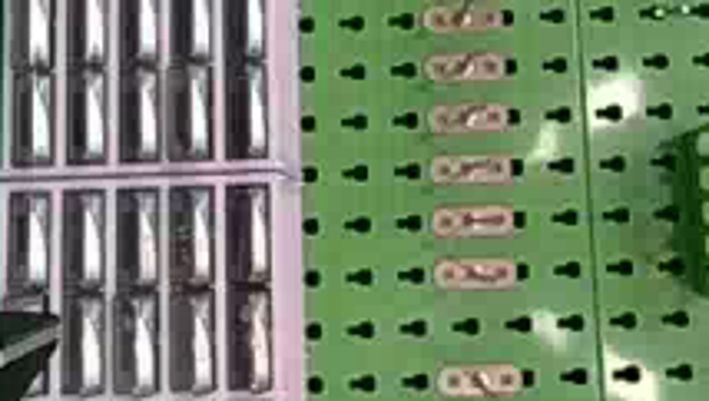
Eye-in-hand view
### What's the range from the camera to pixel (197, 303) (inches)?
21.3 inches

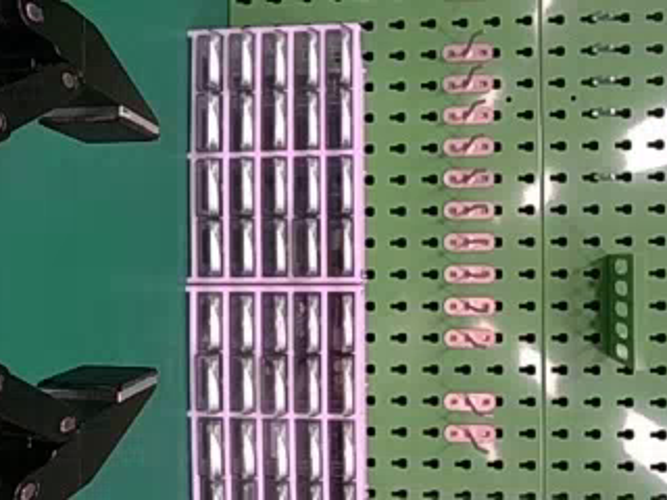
### What's the range from the camera to pixel (288, 411) (inches)?
22.2 inches

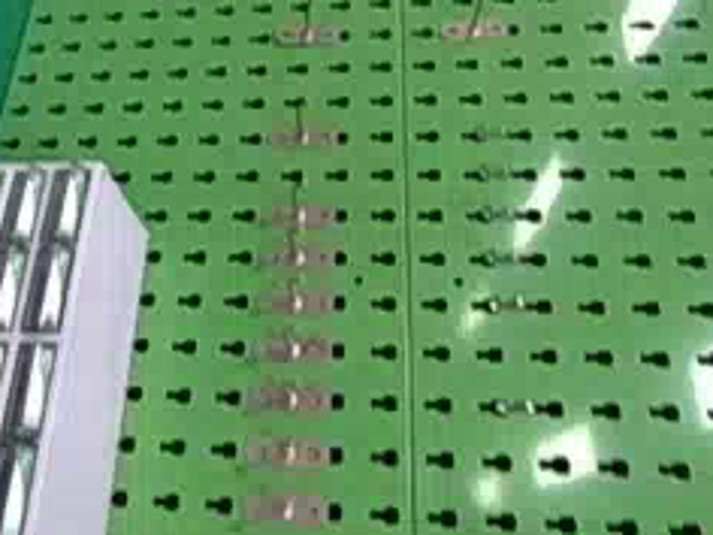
### What's the range from the camera to pixel (216, 22) (inches)?
32.1 inches

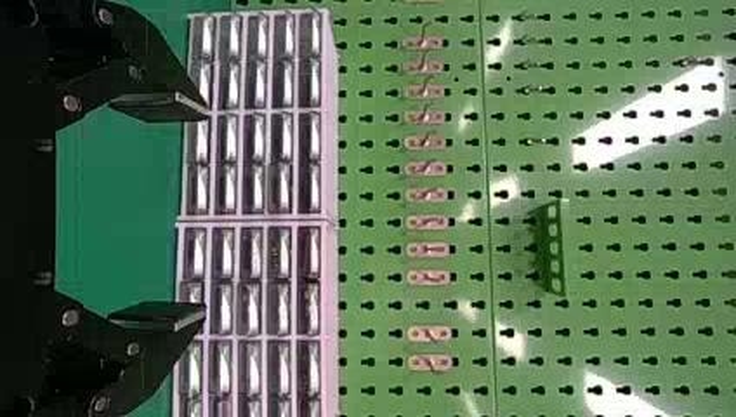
### What's the range from the camera to pixel (669, 58) (inches)?
27.8 inches

